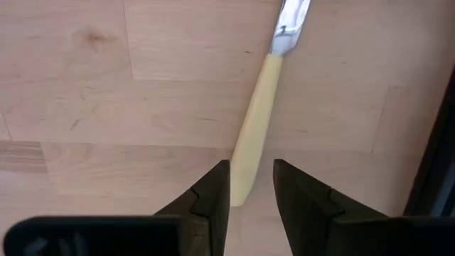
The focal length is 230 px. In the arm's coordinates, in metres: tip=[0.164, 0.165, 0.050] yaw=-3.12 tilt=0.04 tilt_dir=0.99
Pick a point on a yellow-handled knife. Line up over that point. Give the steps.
Yellow-handled knife: pixel (253, 128)
Where the gripper would land: (245, 123)
Offset right in the picture ≈ 0.006 m
Offset up in the picture ≈ -0.003 m
Picture right, in the arm's axes = (cos(yaw), sin(yaw)) = (cos(-3.12), sin(-3.12)) = (-1.000, -0.022)
Picture up, in the arm's axes = (-sin(yaw), cos(yaw)) = (0.022, -1.000)
Move = offset right × picture right + offset up × picture up = 0.006 × (-1.000, -0.022) + (-0.003) × (0.022, -1.000) = (-0.006, 0.003) m
Goal = tip + move = (0.164, 0.165) + (-0.006, 0.003) = (0.158, 0.168) m
Distance to move = √((-0.006)² + 0.003²) = 0.007 m
Already lined up (within 0.02 m)? 0.007 < 0.02, so yes
